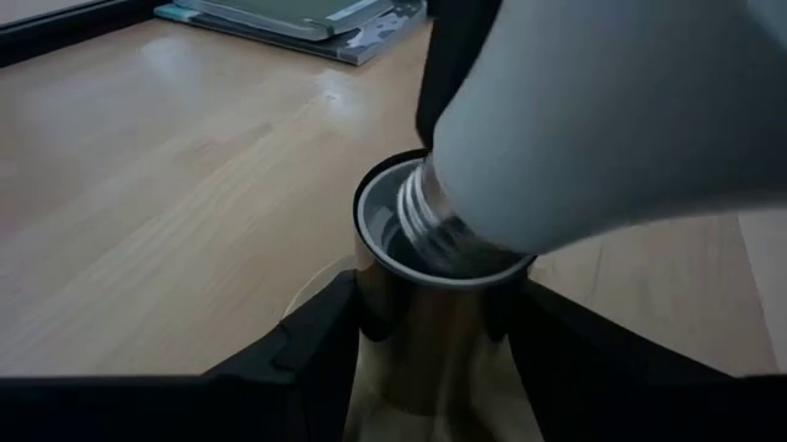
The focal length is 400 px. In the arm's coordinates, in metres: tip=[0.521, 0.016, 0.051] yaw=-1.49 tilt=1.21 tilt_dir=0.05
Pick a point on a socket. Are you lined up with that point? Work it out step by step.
Socket: at (418, 276)
Going straight down, the gripper lands at: (413, 371)
Error right in the picture ≈ -0.009 m
Error up in the picture ≈ -0.020 m, ignoring height (the point only appears above the landing spot because of the viewpoint)
Picture right, in the arm's axes = (cos(yaw), sin(yaw)) = (cos(-1.49), sin(-1.49)) = (0.081, -0.997)
Picture up, in the arm's axes = (-sin(yaw), cos(yaw)) = (0.997, 0.081)
Move = error right × picture right + error up × picture up = -0.009 × (0.081, -0.997) + (-0.020) × (0.997, 0.081) = (-0.021, 0.007) m
Target = tip + move = (0.521, 0.016) + (-0.021, 0.007) = (0.500, 0.023) m
Distance to move = √((-0.021)² + 0.007²) = 0.022 m
Lined up (within 0.02 m)? 0.022 ≥ 0.02, so no
